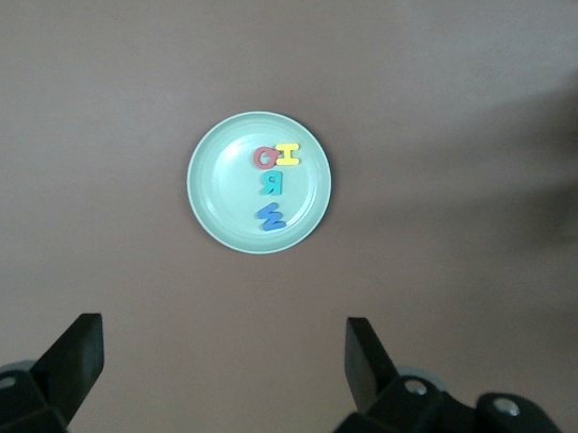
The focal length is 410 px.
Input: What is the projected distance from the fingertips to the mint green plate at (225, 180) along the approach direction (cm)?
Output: Around 43.3 centimetres to go.
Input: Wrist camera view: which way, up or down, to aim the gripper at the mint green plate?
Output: Up, toward the mint green plate.
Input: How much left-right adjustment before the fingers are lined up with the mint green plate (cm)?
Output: 2.8 centimetres to the left, approximately.
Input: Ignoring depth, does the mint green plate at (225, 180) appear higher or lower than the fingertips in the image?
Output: In the image, the mint green plate at (225, 180) appears higher than the fingertips.
